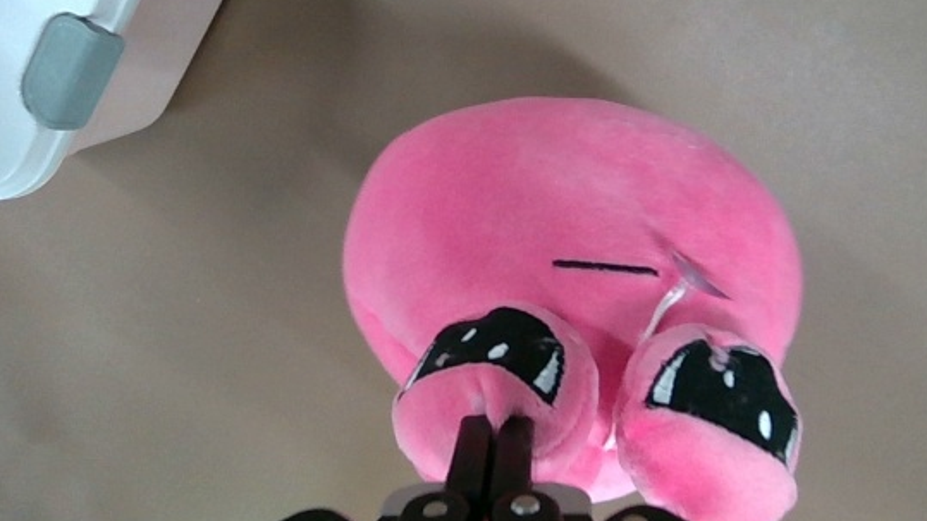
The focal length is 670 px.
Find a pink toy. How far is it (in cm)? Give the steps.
Pixel: (564, 263)
Edges: (344, 255), (786, 344)
Apparent size = √((786 − 344)² + (344 − 255)²) = 451 px
Real size ≈ 14.7 cm
Distance = focal length × real size / apparent size = 670 × 14.7 / 451 = 21.8 cm
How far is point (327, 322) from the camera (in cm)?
55.8
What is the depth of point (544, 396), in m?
0.157
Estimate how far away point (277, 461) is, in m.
0.606
